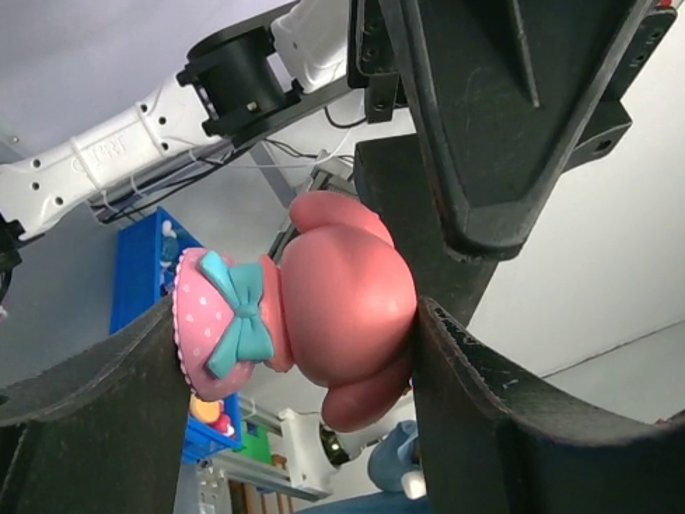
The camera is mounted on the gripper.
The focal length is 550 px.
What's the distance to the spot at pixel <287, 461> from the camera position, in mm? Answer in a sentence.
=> Looking through the camera, the spot at pixel <287, 461> is about 1029 millimeters away.
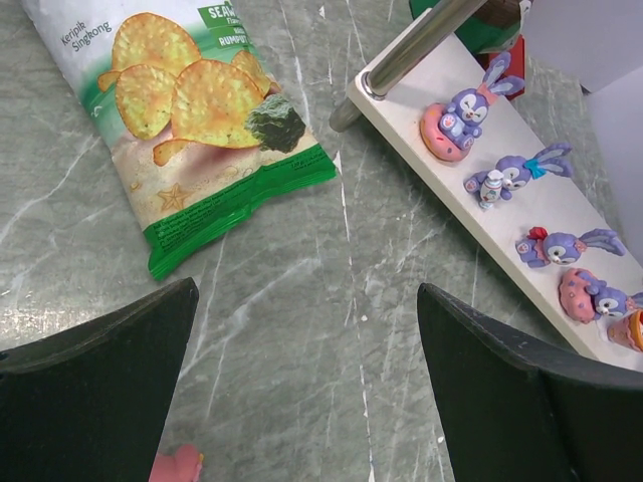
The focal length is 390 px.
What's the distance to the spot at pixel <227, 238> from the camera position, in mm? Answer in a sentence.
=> Looking through the camera, the spot at pixel <227, 238> is about 331 millimeters away.
